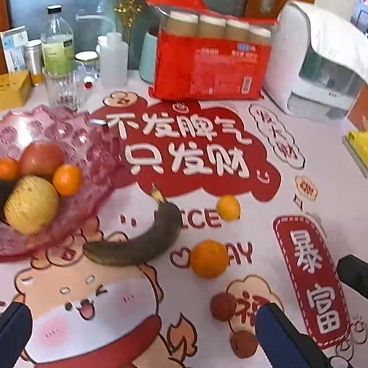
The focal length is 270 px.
Any idea how far the white appliance located at <315, 62> is from the dark banana located at <141, 239>? [meters] Digits only.

0.556

Could you work out the distance between the spot at pixel <141, 309> and the spot at pixel <154, 217>? [meters] Digits only.

0.125

Tell me how far into the scene the white appliance located at <315, 62> sits, measured from the camera. [meters] Digits only.

0.524

The spot at pixel <154, 21> vs the dark banana located at <141, 239>: is the first one farther from the camera? Answer yes or no.

Yes.

How far would I have to move to get from the spot at pixel <154, 21> to the spot at pixel <49, 198> in a straight line? [meters] Digits only.

0.544

Estimate the camera's range to the spot at pixel <154, 217>. [meters] Digits only.

0.351

